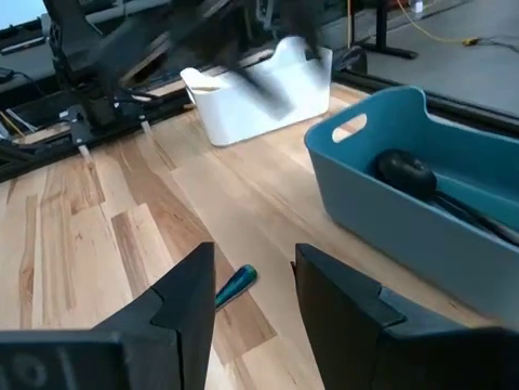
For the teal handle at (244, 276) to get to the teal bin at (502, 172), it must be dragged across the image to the right.
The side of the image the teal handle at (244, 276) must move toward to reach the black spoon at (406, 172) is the right.
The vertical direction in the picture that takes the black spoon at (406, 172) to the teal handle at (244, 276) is down.
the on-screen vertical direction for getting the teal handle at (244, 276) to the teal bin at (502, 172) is up
